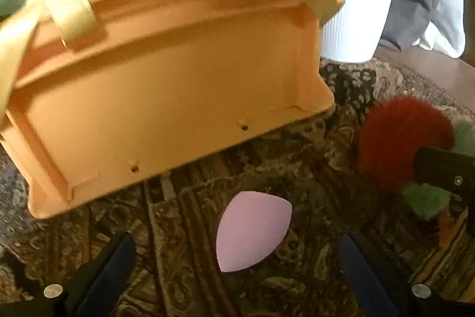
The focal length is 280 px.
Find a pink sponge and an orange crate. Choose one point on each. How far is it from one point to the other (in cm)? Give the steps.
Pink sponge: pixel (250, 233), depth ≈ 14.3 cm
Orange crate: pixel (167, 102), depth ≈ 18.6 cm
Offset across the image ≈ 9.5 cm
Depth offset = 18.6 − 14.3 = 4.3 cm
Total distance = √(offset across the image² + depth offset²) = √(9.5² + 4.3²) = 10.4 cm
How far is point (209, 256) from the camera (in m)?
0.165
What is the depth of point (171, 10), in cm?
13.8
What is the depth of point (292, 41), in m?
0.197
